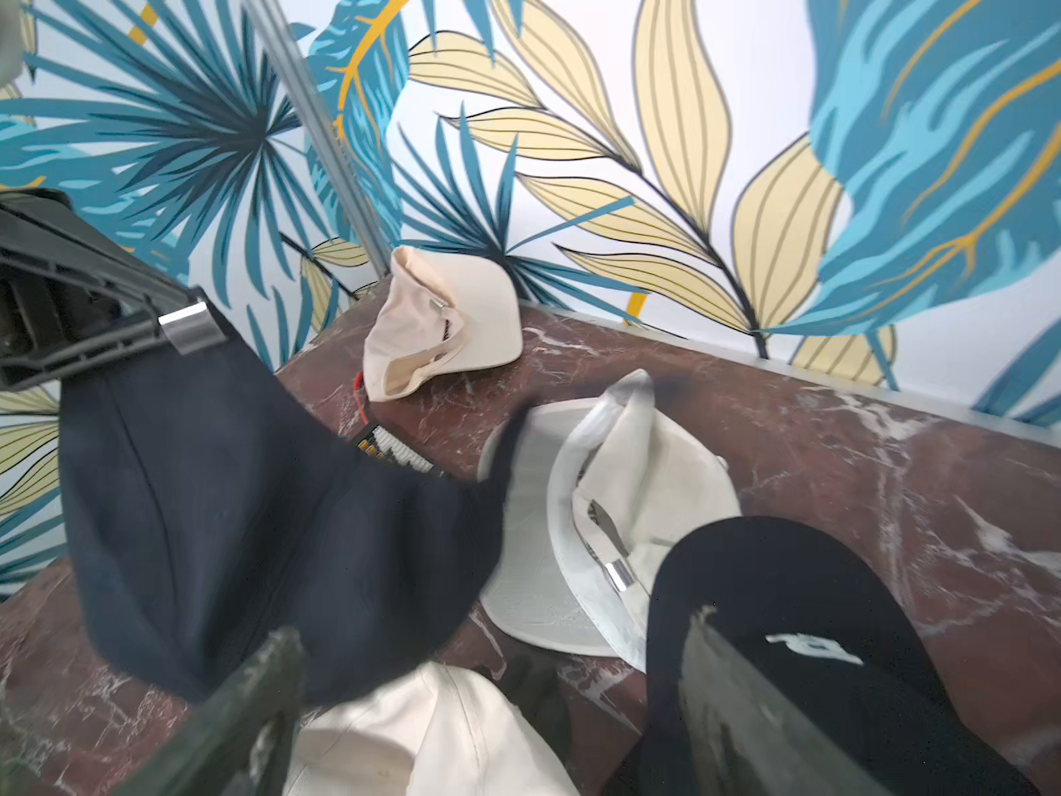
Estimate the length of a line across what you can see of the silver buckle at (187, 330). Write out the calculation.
True size ≈ 2.1 cm
Opposite edges: (167, 340), (214, 319)
Apparent size = sqrt((214 - 167)^2 + (340 - 319)^2) = 51 px
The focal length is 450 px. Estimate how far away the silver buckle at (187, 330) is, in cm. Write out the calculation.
Distance from the camera = focal length * true size / apparent size = 450 * 2.1 / 51 = 18.5 cm
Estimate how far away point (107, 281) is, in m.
0.17
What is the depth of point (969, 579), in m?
0.30
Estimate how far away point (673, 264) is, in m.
0.50
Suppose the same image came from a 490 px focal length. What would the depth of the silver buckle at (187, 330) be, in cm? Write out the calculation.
Distance from the camera = focal length * true size / apparent size = 490 * 2.1 / 51 = 20.2 cm
